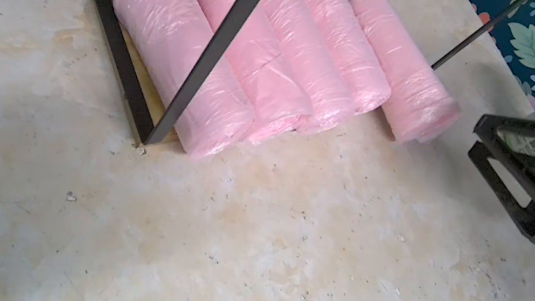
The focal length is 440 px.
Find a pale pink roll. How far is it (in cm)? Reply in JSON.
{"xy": [422, 110], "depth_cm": 38.5}
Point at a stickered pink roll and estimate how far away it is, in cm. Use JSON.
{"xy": [255, 56], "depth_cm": 31.3}
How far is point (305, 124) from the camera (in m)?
0.336
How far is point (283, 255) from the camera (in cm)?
31.8
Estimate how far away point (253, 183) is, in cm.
33.5
